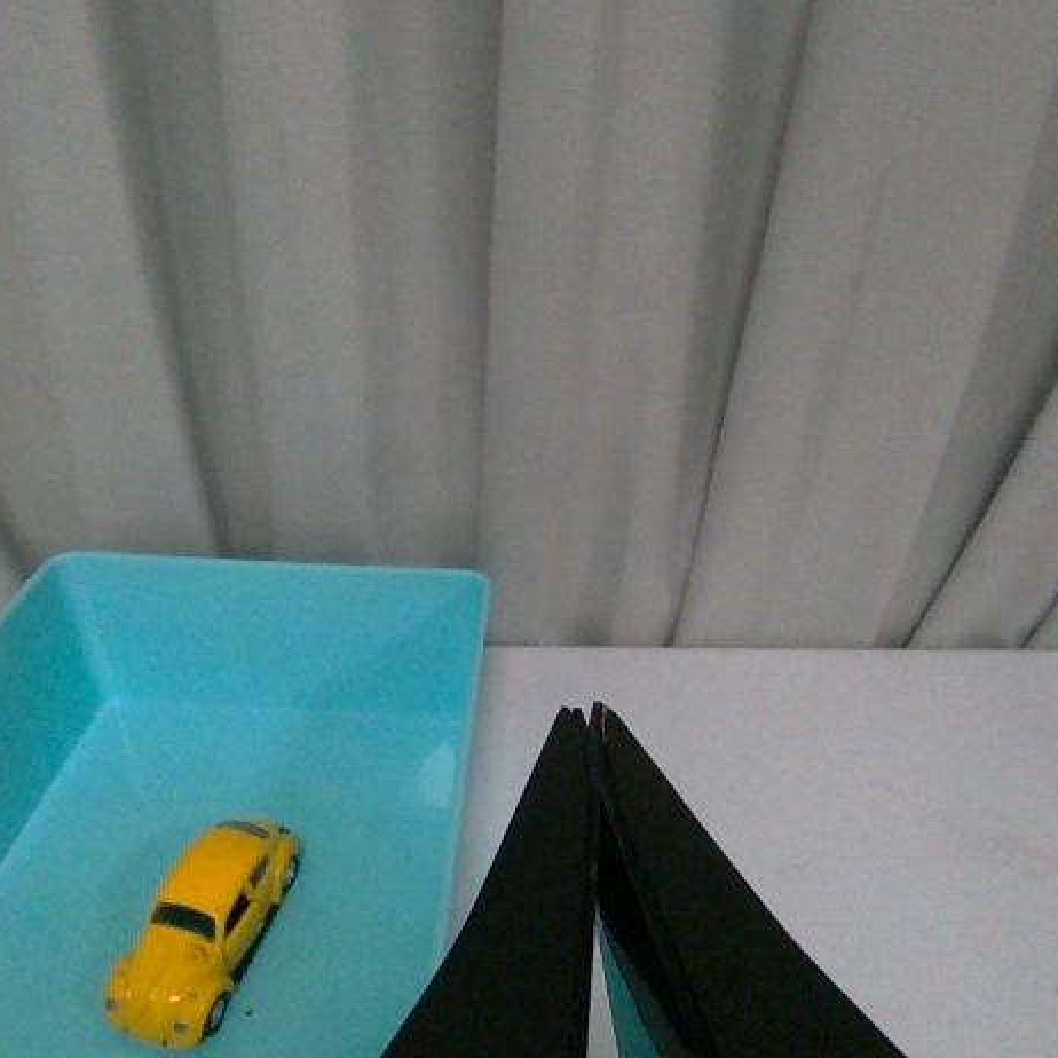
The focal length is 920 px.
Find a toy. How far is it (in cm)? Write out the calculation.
Location: (170, 988)
Opposite edges: (154, 904), (250, 952)
Size in pixels = √((250 - 154)² + (952 - 904)²) = 107 px
Actual size ≈ 4.6 cm
Distance = focal length × actual size / size in pixels = 920 × 4.6 / 107 = 39.6 cm
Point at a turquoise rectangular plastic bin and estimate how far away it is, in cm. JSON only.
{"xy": [149, 701], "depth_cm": 53.7}
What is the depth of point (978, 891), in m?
0.445
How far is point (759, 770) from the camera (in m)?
0.505
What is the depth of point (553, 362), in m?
0.463
